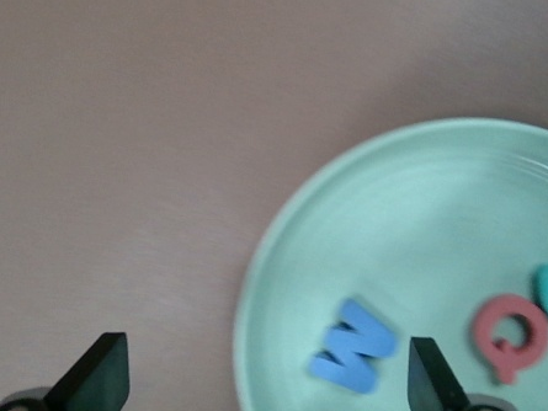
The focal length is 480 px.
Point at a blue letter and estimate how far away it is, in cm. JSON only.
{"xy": [360, 337], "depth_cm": 22.2}
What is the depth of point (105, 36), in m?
0.247
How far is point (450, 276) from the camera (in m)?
0.224
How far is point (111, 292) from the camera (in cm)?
24.4
